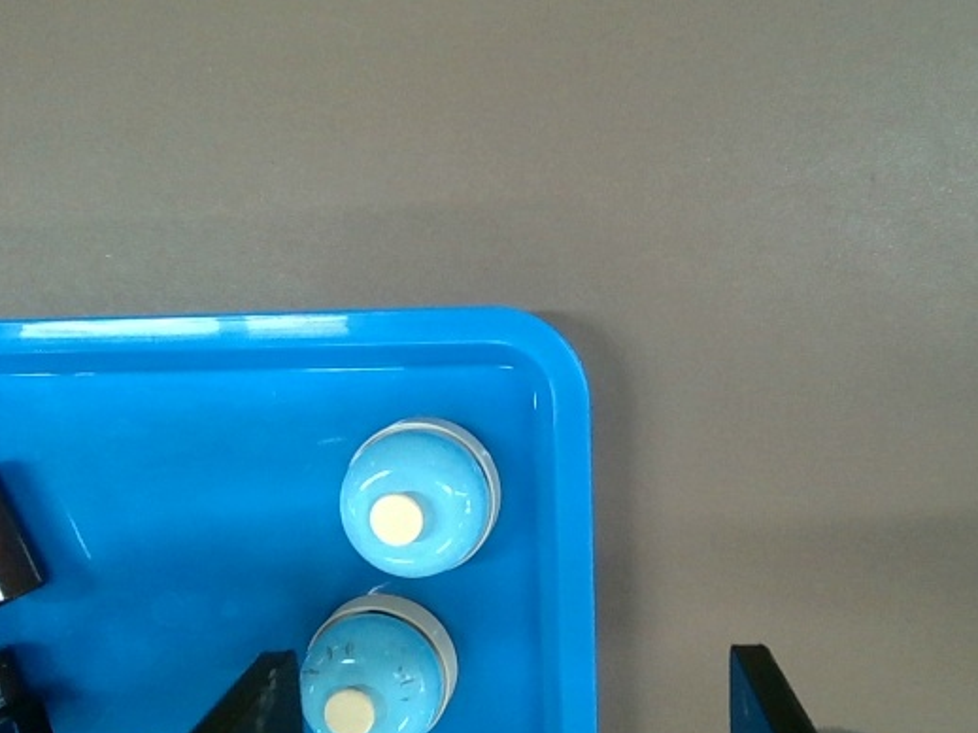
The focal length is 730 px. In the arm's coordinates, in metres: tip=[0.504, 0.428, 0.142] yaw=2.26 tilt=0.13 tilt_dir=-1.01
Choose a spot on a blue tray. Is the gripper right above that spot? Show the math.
Blue tray: at (170, 456)
Spot straight below the gripper: (570, 523)
Error right in the image ≈ -0.179 m
Error up in the image ≈ 0.018 m
Image right, in the arm's axes = (cos(yaw), sin(yaw)) = (cos(2.26), sin(2.26)) = (-0.636, 0.772)
Image up, in the arm's axes = (-sin(yaw), cos(yaw)) = (-0.772, -0.636)
Move = error right × image right + error up × image up = -0.179 × (-0.636, 0.772) + 0.018 × (-0.772, -0.636) = (0.100, -0.150) m
Goal = tip + move = (0.504, 0.428) + (0.100, -0.150) = (0.604, 0.278) m
Length of the move = √(0.100² + (-0.150)²) = 0.180 m
Lined up (within 0.02 m)? 0.180 ≥ 0.02, so no
